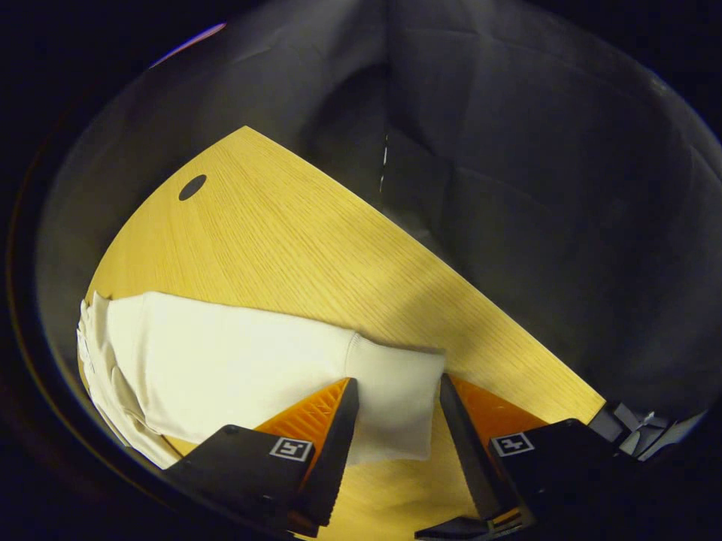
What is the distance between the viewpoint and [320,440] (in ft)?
0.244

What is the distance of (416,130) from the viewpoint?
531 mm

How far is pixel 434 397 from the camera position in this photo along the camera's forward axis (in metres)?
0.135

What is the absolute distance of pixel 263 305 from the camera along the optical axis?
194 mm

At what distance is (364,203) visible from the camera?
0.720 feet

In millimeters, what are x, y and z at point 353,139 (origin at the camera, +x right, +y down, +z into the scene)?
(-34, -418, 593)

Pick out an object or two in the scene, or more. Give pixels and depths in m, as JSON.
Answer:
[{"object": "table", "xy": [275, 233], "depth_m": 0.226}]

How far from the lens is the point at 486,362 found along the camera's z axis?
0.141 meters

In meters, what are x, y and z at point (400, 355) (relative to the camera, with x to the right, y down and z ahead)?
(0.025, 0.065, 0.152)

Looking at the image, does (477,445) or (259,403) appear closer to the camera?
(477,445)

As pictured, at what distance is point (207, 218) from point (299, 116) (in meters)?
0.379

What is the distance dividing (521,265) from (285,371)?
595mm

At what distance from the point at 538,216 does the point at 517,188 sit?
8.2 centimetres

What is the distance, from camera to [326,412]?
102 mm

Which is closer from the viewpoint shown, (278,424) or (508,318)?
(278,424)

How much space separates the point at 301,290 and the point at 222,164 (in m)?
0.334

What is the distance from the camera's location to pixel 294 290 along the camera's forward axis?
0.194m

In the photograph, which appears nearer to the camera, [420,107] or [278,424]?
[278,424]
